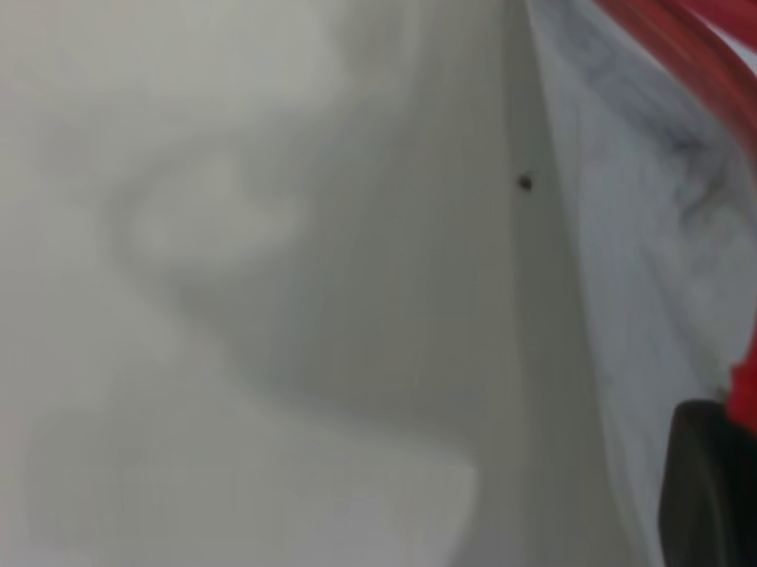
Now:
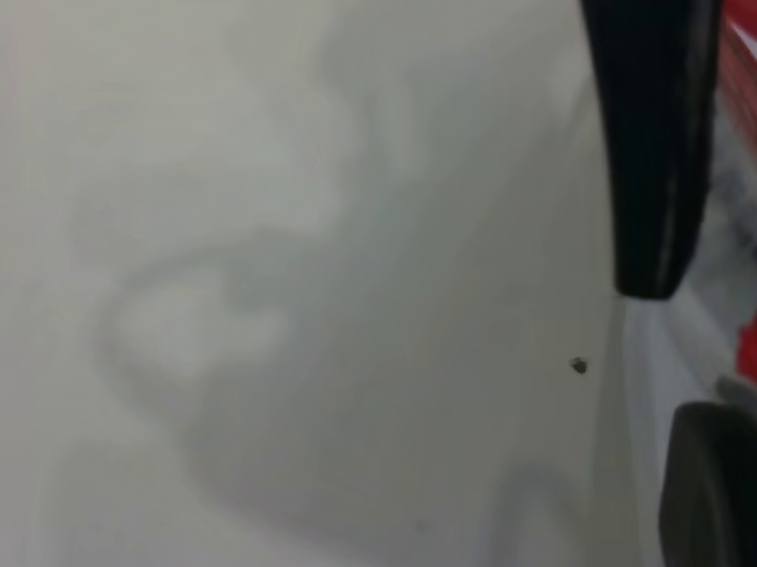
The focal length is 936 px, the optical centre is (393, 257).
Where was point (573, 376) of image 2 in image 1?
[522, 193]
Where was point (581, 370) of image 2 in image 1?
[527, 187]
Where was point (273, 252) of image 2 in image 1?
[213, 86]
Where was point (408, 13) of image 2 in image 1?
out of view
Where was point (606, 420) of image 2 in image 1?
[552, 235]
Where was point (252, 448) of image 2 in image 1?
[200, 274]
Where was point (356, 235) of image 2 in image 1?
[298, 66]
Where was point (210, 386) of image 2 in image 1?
[155, 218]
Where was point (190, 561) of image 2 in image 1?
[143, 381]
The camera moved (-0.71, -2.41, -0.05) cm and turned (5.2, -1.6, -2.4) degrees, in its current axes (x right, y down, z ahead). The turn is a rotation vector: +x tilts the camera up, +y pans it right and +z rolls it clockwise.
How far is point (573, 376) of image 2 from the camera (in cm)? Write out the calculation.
Match in image 1: (522, 193)
Lens distortion: small
Without the rotation = (522, 193) rotated by (-5.2, 1.6, 2.4) degrees = (549, 284)
Parallax in y = 284 - 376 = -92 px
Pixels from centre = 284 - 257 = 27 px
Depth = (focal length * move down - pixels from centre * move ahead) / parallax = (936 * (-2.41) - 27 * (-0.05)) / (-92) = (-2255.76 - (-1.35)) / (-92) = -2254.41 / (-92) = 24.5 cm
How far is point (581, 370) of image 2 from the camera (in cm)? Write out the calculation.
Match in image 1: (527, 187)
Lens distortion: small
Without the rotation = (527, 187) rotated by (-5.2, 1.6, 2.4) degrees = (554, 278)
Parallax in y = 278 - 370 = -92 px
Pixels from centre = 278 - 257 = 21 px
Depth = (focal length * move down - pixels from centre * move ahead) / parallax = (936 * (-2.41) - 21 * (-0.05)) / (-92) = (-2255.76 - (-1.05)) / (-92) = -2254.71 / (-92) = 24.5 cm
